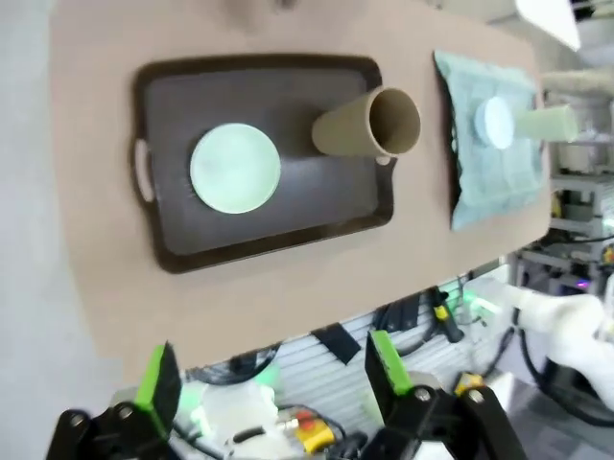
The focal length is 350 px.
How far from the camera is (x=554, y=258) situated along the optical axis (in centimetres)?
195.3

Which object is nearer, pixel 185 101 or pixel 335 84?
pixel 185 101

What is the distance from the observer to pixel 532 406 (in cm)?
286.4

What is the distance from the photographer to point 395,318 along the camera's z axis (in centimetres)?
83.0

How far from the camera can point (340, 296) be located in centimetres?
59.5

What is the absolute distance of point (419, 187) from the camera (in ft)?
2.079

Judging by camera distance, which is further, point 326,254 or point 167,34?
point 326,254

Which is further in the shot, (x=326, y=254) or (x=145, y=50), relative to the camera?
(x=326, y=254)

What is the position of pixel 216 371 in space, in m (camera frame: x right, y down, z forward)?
(-0.163, 0.262, 0.634)

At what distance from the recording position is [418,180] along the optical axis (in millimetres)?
631

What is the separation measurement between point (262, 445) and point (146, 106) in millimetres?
537

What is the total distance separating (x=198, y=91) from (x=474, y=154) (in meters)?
0.569

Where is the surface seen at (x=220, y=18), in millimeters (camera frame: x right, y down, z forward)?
(-118, -324, 437)

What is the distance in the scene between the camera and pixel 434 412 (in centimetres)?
9.0

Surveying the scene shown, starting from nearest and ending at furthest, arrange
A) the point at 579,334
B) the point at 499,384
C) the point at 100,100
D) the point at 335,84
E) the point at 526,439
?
the point at 100,100 → the point at 335,84 → the point at 579,334 → the point at 499,384 → the point at 526,439

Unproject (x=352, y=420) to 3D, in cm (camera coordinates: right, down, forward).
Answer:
(14.3, 49.5, 84.7)

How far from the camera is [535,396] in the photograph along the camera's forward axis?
115.75 inches

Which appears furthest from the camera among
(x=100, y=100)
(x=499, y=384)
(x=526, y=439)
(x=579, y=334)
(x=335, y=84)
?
(x=526, y=439)

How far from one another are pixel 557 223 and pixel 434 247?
1.865 m

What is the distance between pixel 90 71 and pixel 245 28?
23.5 cm

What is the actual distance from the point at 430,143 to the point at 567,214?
89.28 inches

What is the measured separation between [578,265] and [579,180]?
2.246ft

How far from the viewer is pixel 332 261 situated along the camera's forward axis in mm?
579
